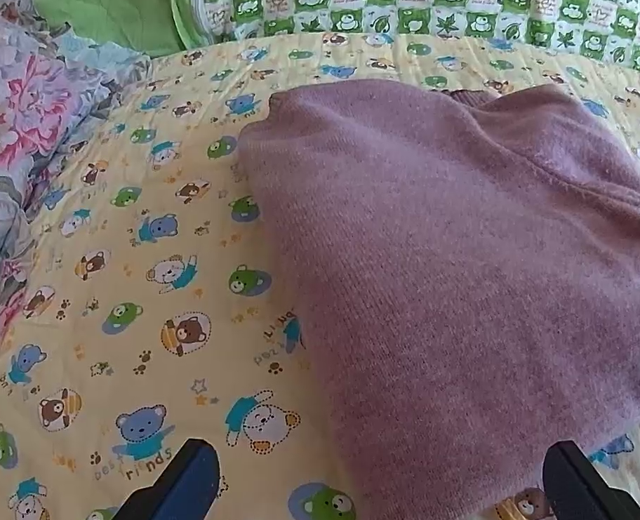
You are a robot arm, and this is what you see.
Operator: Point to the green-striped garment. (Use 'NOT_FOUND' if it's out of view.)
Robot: NOT_FOUND
